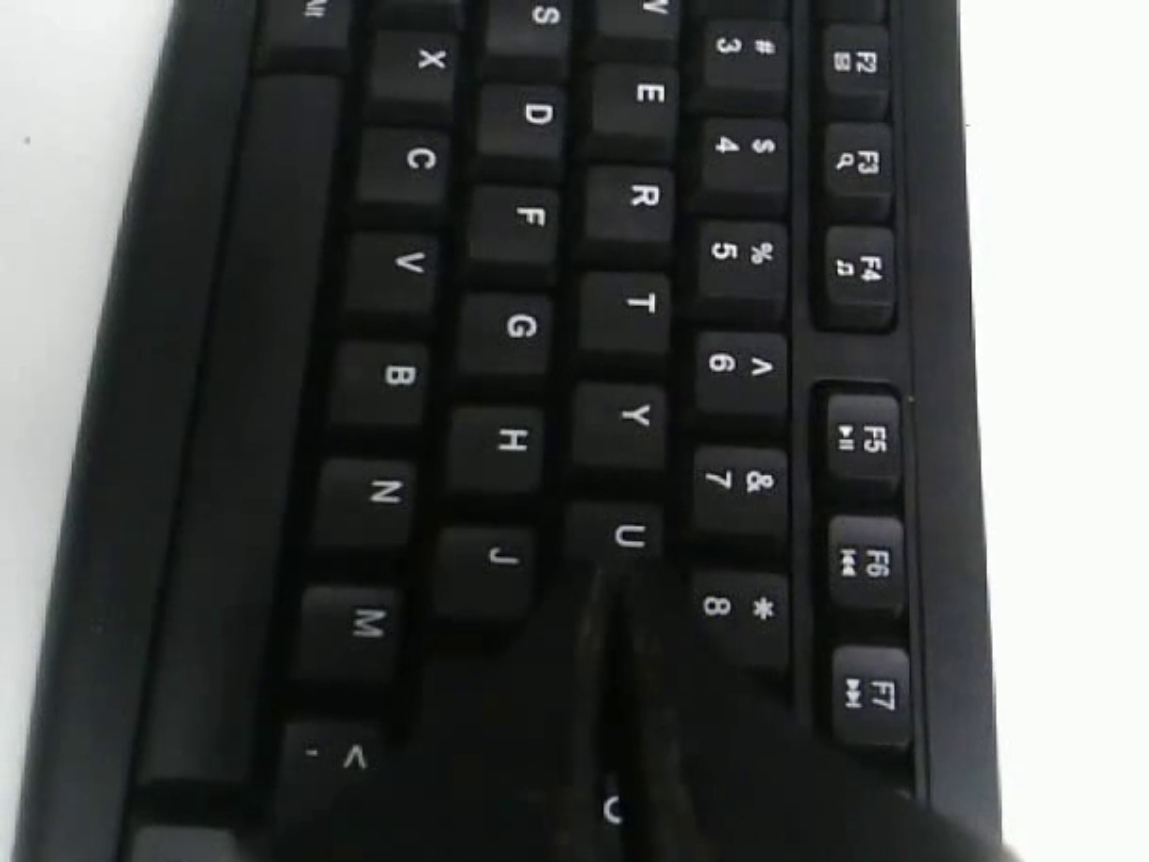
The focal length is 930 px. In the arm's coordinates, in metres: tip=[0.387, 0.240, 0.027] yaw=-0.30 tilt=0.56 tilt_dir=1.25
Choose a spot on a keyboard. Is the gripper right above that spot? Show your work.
Keyboard: at (510, 227)
Going straight down, the gripper lands at: (610, 668)
Gap right in the picture ≈ -0.017 m
Gap up in the picture ≈ 0.069 m
Picture right, in the arm's axes = (cos(yaw), sin(yaw)) = (cos(-0.30), sin(-0.30)) = (0.955, -0.296)
Picture up, in the arm's axes = (-sin(yaw), cos(yaw)) = (0.296, 0.955)
Move = gap right × picture right + gap up × picture up = -0.017 × (0.955, -0.296) + 0.069 × (0.296, 0.955) = (0.004, 0.071) m
New position = tip + move = (0.387, 0.240) + (0.004, 0.071) = (0.391, 0.311) m
Length of the move = √(0.004² + 0.071²) = 0.071 m
Lined up (within 0.02 m)? 0.071 ≥ 0.02, so no
